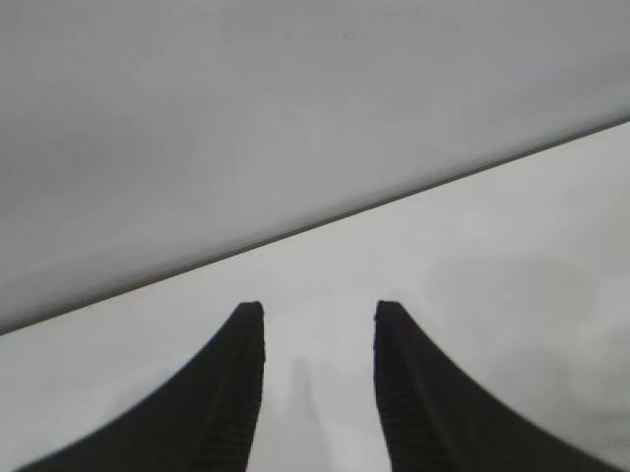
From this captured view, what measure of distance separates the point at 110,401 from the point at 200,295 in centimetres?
7.1

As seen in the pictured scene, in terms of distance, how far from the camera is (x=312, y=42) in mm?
210

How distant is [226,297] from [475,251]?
0.156 meters

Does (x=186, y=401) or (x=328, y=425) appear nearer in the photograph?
(x=186, y=401)

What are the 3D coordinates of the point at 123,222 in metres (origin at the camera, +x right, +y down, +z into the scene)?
(-0.102, 0.000, 0.266)

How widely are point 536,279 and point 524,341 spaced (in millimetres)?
41

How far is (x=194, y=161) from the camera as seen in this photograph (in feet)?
0.810

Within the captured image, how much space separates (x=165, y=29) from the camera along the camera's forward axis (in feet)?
0.580

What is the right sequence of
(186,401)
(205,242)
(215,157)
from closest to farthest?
(186,401) → (215,157) → (205,242)

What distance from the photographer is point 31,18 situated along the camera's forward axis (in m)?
0.155

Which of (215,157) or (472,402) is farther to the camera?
(215,157)

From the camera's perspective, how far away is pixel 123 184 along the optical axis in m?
0.240

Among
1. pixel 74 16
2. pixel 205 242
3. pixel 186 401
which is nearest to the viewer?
pixel 186 401

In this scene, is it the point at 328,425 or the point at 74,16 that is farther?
the point at 328,425

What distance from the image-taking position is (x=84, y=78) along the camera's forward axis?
0.182m

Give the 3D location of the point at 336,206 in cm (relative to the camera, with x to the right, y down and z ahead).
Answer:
(1.0, -1.2, 34.0)

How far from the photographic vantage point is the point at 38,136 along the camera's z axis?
0.642ft

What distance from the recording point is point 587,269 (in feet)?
1.030

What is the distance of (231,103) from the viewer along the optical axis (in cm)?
22.3

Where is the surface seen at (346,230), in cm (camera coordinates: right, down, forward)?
(1.6, 0.5, 32.4)

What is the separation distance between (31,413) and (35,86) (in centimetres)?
17.8

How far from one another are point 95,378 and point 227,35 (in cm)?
19.5

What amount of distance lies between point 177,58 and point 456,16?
0.125 meters
